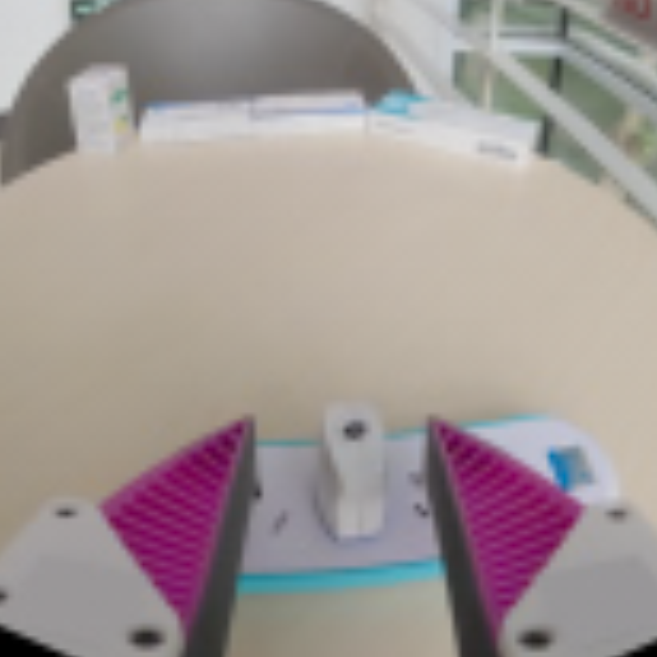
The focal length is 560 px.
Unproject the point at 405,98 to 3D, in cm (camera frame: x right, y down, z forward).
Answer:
(7.5, -22.1, 50.8)

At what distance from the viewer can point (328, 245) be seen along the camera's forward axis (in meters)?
0.375

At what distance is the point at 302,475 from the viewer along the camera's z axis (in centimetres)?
21.5

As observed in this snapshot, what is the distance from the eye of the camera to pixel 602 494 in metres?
0.204

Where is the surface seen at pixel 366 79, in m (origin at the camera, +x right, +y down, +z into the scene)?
(0.074, -0.482, 1.013)

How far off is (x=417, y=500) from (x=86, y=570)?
0.464 ft

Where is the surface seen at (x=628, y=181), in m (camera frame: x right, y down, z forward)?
(0.378, -0.169, 0.612)

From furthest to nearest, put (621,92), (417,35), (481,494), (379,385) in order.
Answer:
1. (417,35)
2. (621,92)
3. (379,385)
4. (481,494)

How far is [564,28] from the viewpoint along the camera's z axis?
231.2 cm

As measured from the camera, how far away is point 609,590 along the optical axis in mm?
81

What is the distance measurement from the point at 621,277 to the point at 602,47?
234.8cm

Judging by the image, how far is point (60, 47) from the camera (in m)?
0.908

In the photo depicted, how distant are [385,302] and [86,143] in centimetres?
33.2

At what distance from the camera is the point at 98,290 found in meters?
0.335

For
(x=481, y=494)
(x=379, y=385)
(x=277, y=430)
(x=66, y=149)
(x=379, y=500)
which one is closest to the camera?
(x=481, y=494)

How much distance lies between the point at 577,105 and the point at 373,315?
259.7 centimetres

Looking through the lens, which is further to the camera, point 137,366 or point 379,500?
point 137,366

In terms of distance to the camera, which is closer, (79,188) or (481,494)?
(481,494)

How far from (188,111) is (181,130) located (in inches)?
1.17

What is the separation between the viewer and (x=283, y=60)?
102.1 cm

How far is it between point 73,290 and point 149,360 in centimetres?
8.8

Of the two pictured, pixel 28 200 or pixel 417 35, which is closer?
pixel 28 200

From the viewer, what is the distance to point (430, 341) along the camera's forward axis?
309 mm
